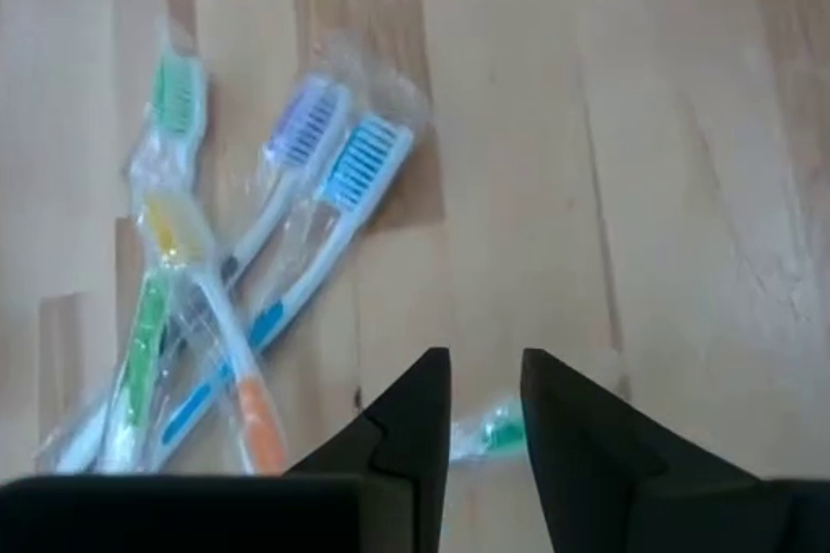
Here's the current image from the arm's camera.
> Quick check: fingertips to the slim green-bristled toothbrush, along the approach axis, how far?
101 mm
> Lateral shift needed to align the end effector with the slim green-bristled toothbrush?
102 mm left
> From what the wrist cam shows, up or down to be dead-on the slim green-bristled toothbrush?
up
